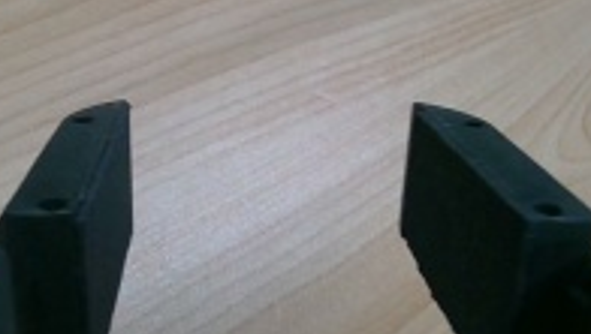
Looking at this photo, what's the depth of point (384, 311) in inches?
=> 6.3 inches.
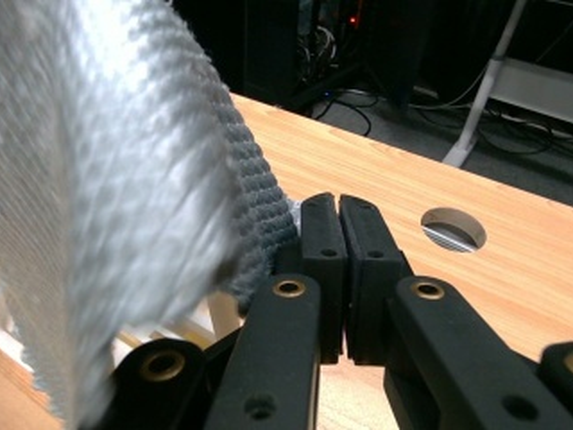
Looking at this photo, what's the depth of the woven cloth at (104, 180) in inches?
=> 2.3 inches.
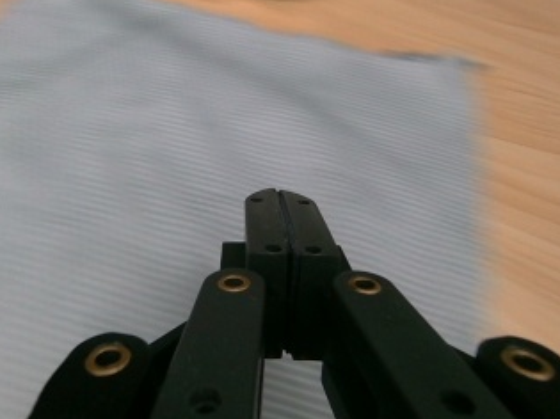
Looking at this photo, what's the depth of the cloth at (89, 157) in inches?
=> 5.6 inches.
